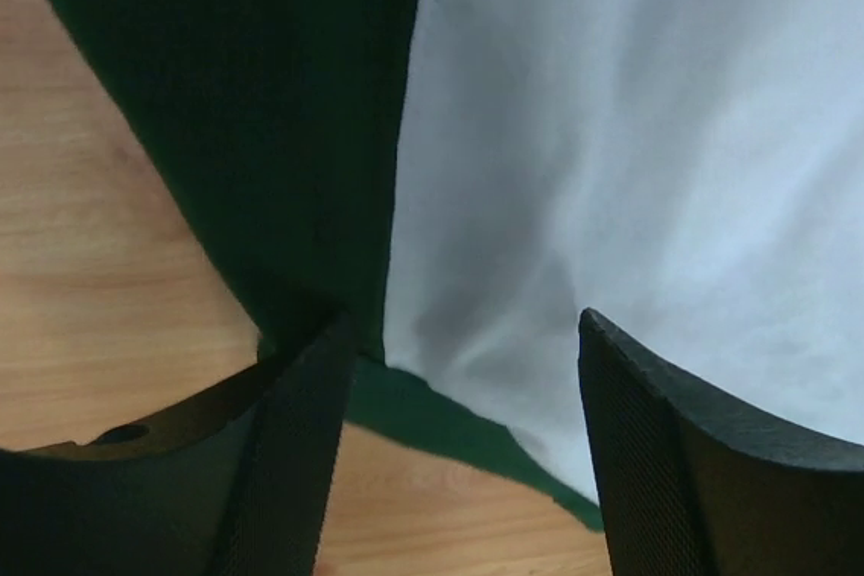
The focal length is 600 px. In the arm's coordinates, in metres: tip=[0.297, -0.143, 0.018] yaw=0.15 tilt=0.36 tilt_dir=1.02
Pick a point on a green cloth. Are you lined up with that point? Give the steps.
Green cloth: pixel (239, 9)
Spot straight below the gripper: (455, 303)
Error right in the picture ≈ -0.039 m
Error up in the picture ≈ 0.077 m
Picture right, in the arm's axes = (cos(yaw), sin(yaw)) = (cos(0.15), sin(0.15)) = (0.989, 0.149)
Picture up, in the arm's axes = (-sin(yaw), cos(yaw)) = (-0.149, 0.989)
Move = error right × picture right + error up × picture up = -0.039 × (0.989, 0.149) + 0.077 × (-0.149, 0.989) = (-0.050, 0.070) m
Goal = tip + move = (0.297, -0.143) + (-0.050, 0.070) = (0.247, -0.073) m
Distance to move = √((-0.050)² + 0.070²) = 0.086 m
Lined up (within 0.02 m)? 0.086 ≥ 0.02, so no
